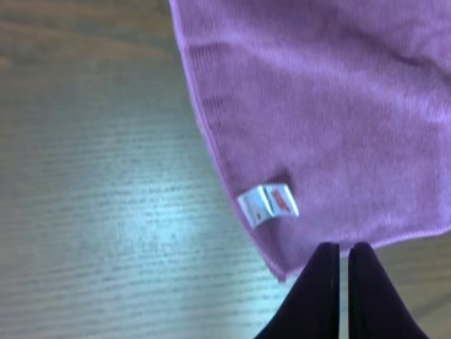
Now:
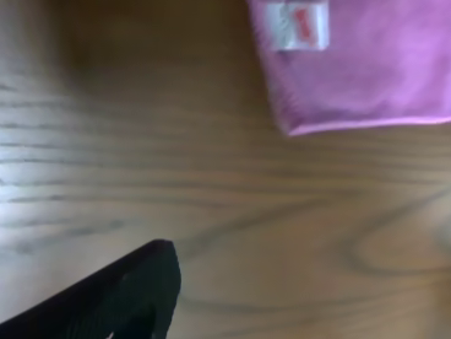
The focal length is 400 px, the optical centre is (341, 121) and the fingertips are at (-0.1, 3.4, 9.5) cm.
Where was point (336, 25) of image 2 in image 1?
[312, 185]
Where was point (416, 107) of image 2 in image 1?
[415, 222]
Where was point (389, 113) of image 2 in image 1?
[387, 234]
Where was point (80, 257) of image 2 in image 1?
out of view
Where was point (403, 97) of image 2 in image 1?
[399, 218]
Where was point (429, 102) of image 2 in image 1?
[428, 216]
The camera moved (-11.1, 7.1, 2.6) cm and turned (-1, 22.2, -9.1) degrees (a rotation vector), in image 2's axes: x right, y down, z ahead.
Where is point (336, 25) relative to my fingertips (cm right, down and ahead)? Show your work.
In image 1: (312, 185)
Lens distortion: small
Without the rotation = (312, 185) rotated by (1, -22.2, 9.1) degrees = (133, 166)
Parallax in x = 133 - 336 = -203 px
Pixels from centre = 133 - 341 = -208 px
Depth = (focal length · move right - pixels from centre · move ahead) / parallax = (400 · (-11.1) - (-208) · 2.6) / (-203) = (-4440 - (-540.8)) / (-203) = -3899.2 / (-203) = 19.2 cm
Right of the camera = (x - centre x) · depth / focal length = (336 - 341) · 19.2 / 400 = -0.2 cm
Down from the camera = (y - centre y) · depth / focal length = (25 - 121) · 19.2 / 400 = -4.6 cm
From the fingertips = (right, down, depth) - fingertips = (-0.2, -4.6, 19.2) - (-0.1, 3.4, 9.5) = (-0.1, -8.0, 9.7) cm
Between the fingers? no
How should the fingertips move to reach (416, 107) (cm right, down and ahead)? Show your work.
In image 1: (415, 222)
Lens distortion: small
Without the rotation = (415, 222) rotated by (1, -22.2, 9.1) degrees = (242, 214)
Parallax in x = 242 - 416 = -174 px
Pixels from centre = 242 - 341 = -99 px
Depth = (focal length · move right - pixels from centre · move ahead) / parallax = (400 · (-11.1) - (-99) · 2.6) / (-174) = (-4440 - (-257.4)) / (-174) = -4182.6 / (-174) = 24.0 cm
Right of the camera = (x - centre x) · depth / focal length = (416 - 341) · 24.0 / 400 = 4.5 cm
Down from the camera = (y - centre y) · depth / focal length = (107 - 121) · 24.0 / 400 = -0.8 cm
From the fingertips = (right, down, depth) - fingertips = (4.5, -0.8, 24.0) - (-0.1, 3.4, 9.5) = (4.6, -4.2, 14.5) cm
Between the fingers? no
